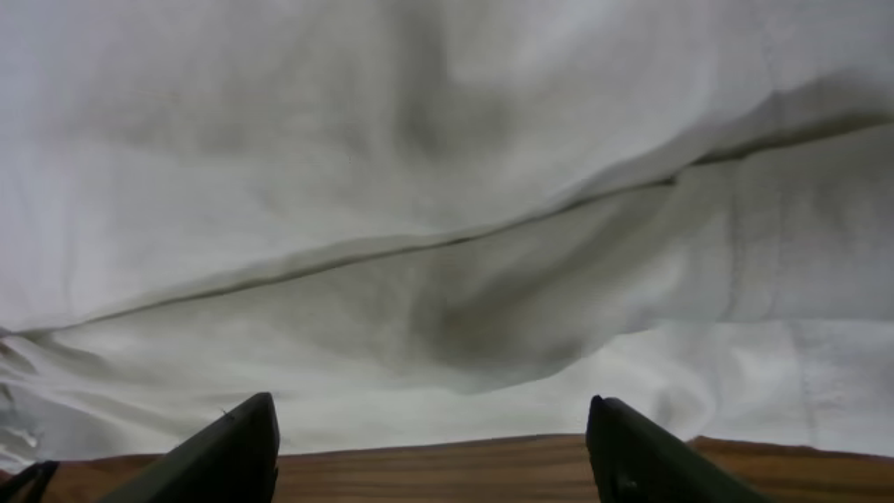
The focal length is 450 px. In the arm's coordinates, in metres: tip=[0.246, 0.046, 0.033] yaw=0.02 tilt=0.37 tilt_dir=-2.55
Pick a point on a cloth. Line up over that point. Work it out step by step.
Cloth: pixel (296, 168)
Spot straight below the gripper: (494, 279)
Error right in the image ≈ -0.061 m
Error up in the image ≈ 0.025 m
Image right, in the arm's axes = (cos(yaw), sin(yaw)) = (cos(0.02), sin(0.02)) = (1.000, 0.020)
Image up, in the arm's axes = (-sin(yaw), cos(yaw)) = (-0.020, 1.000)
Move = error right × image right + error up × image up = -0.061 × (1.000, 0.020) + 0.025 × (-0.020, 1.000) = (-0.061, 0.024) m
Target = tip + move = (0.246, 0.046) + (-0.061, 0.024) = (0.185, 0.070) m
Distance to move = √((-0.061)² + 0.024²) = 0.066 m
Lined up before moving (within 0.02 m)? 0.066 ≥ 0.02, so no
